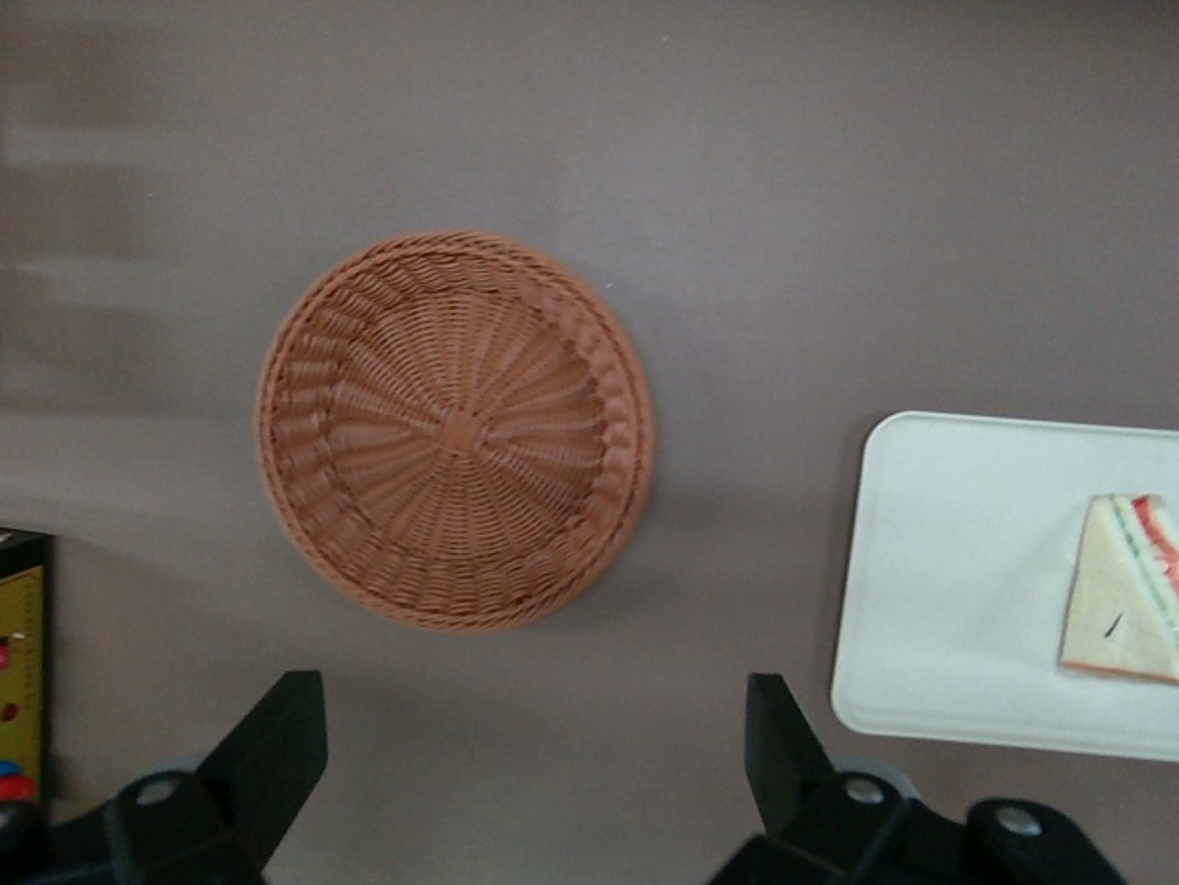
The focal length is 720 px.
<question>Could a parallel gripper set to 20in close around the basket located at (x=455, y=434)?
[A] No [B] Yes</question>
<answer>B</answer>
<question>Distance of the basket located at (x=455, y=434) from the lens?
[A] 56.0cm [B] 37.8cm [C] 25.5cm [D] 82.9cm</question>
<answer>A</answer>
